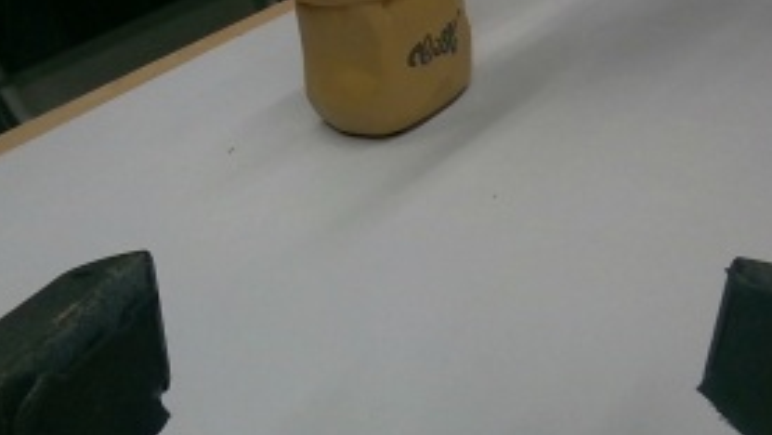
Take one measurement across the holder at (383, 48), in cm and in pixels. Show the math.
Actual size ≈ 7.7 cm
Edges: (305, 54), (469, 54)
Size in pixels = 469 - 305 = 164 px
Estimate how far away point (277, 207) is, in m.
0.260
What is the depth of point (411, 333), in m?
0.191
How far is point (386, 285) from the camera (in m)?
0.211
